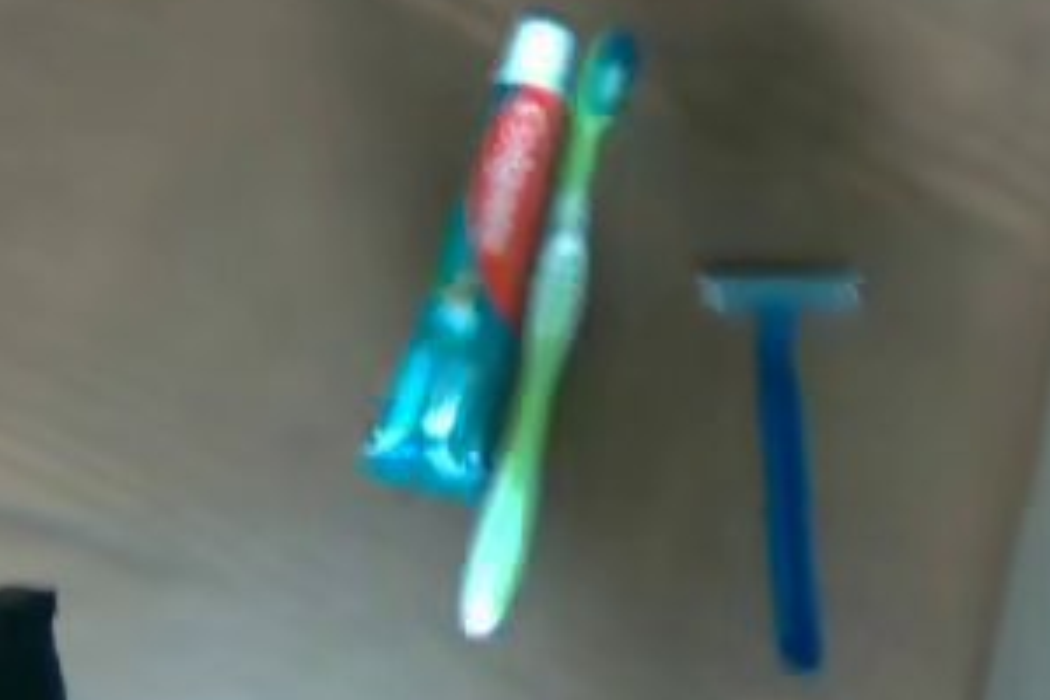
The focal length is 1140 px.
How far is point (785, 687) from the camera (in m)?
0.324
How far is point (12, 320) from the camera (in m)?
0.330
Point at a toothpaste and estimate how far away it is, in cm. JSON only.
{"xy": [432, 435], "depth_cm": 31.9}
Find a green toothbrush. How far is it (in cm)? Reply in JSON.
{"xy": [614, 64], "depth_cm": 36.8}
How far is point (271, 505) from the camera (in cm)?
32.3
